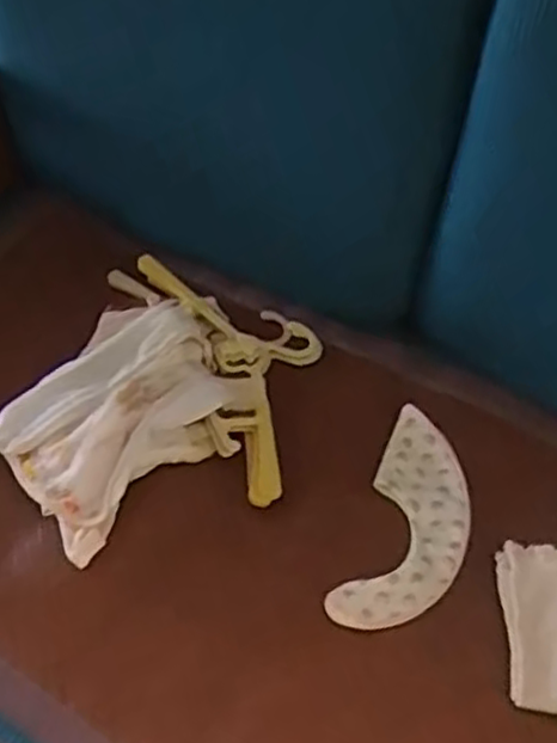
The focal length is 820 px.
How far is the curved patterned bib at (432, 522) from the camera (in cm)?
71.4
